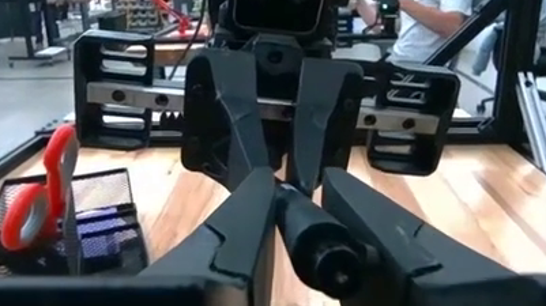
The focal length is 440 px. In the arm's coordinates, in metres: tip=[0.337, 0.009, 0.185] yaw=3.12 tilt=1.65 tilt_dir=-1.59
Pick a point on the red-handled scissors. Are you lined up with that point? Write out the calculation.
Red-handled scissors: pixel (36, 210)
Where the gripper would land if lowered vertically: below the picture
Error right in the picture: about -0.149 m
Error up in the picture: about 0.137 m
Picture right, in the arm's axes = (cos(yaw), sin(yaw)) = (cos(3.12), sin(3.12)) = (-1.000, 0.022)
Picture up, in the arm's axes = (-sin(yaw), cos(yaw)) = (-0.022, -1.000)
Move = error right * picture right + error up * picture up = -0.149 * (-1.000, 0.022) + 0.137 * (-0.022, -1.000) = (0.146, -0.140) m
Goal = tip + move = (0.337, 0.009) + (0.146, -0.140) = (0.483, -0.131) m
Distance to move = sqrt(0.146^2 + (-0.140)^2) = 0.202 m
Lined up (within 0.02 m)? 0.202 >= 0.02, so no
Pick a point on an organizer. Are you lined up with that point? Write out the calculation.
Organizer: pixel (100, 248)
Where the gripper would land if lowered vertically: below the picture
Error right in the picture: about -0.169 m
Error up in the picture: about 0.259 m
Picture right, in the arm's axes = (cos(yaw), sin(yaw)) = (cos(3.12), sin(3.12)) = (-1.000, 0.022)
Picture up, in the arm's axes = (-sin(yaw), cos(yaw)) = (-0.022, -1.000)
Move = error right * picture right + error up * picture up = -0.169 * (-1.000, 0.022) + 0.259 * (-0.022, -1.000) = (0.163, -0.263) m
Goal = tip + move = (0.337, 0.009) + (0.163, -0.263) = (0.500, -0.254) m
Distance to move = sqrt(0.163^2 + (-0.263)^2) = 0.309 m
Lined up (within 0.02 m)? 0.309 >= 0.02, so no
